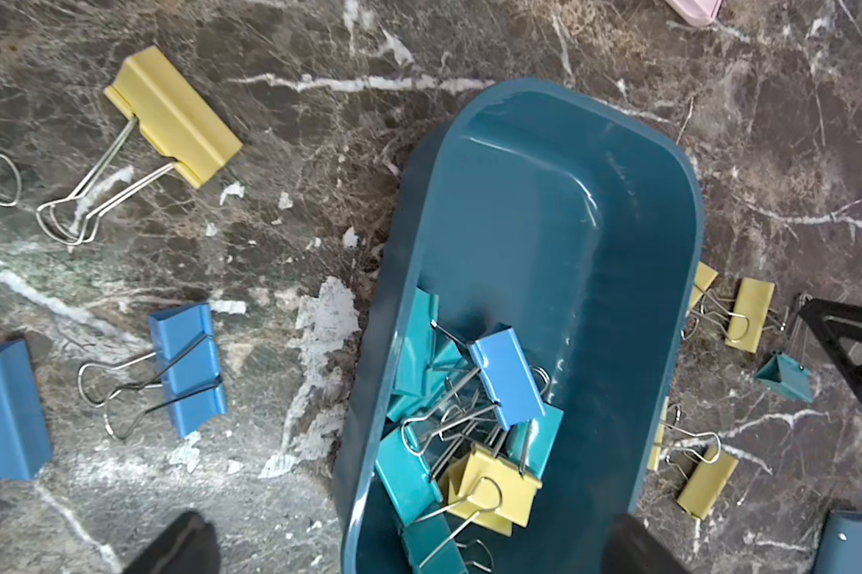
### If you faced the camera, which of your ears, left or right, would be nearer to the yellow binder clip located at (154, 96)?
Right

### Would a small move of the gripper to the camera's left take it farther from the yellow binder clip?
No

